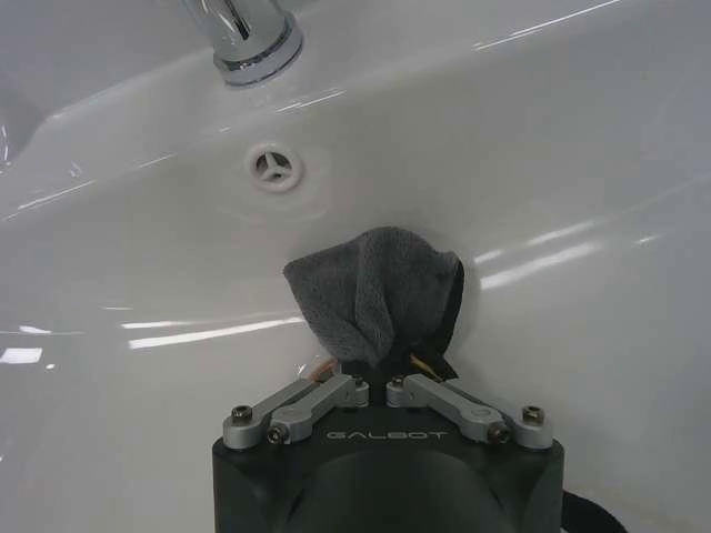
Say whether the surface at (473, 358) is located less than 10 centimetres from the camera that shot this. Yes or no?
no
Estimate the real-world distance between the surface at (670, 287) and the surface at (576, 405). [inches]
roughly 2.9 inches
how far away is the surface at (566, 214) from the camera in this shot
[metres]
roughly 0.206 metres
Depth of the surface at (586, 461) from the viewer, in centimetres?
roughly 20.0 centimetres
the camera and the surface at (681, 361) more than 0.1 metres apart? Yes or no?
yes
